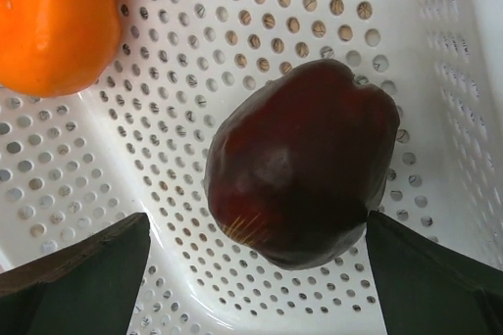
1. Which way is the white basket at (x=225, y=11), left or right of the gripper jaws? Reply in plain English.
Confirmed: left.
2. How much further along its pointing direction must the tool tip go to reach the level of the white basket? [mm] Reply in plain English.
Looks like 103 millimetres.
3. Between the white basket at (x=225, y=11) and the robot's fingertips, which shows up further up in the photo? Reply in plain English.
In the photo, the white basket at (x=225, y=11) appears further up.
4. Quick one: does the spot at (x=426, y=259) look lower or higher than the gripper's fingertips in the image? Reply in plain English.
The spot at (x=426, y=259) is lower in the image.
